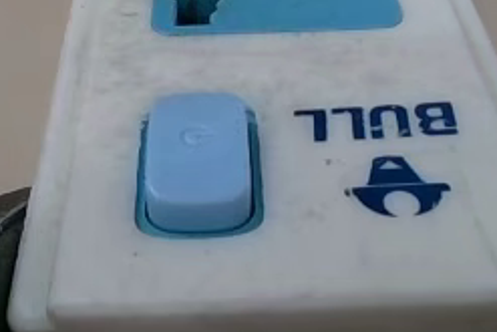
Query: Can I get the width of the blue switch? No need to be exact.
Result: 12 millimetres.
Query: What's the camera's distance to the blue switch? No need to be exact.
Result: 77 millimetres.
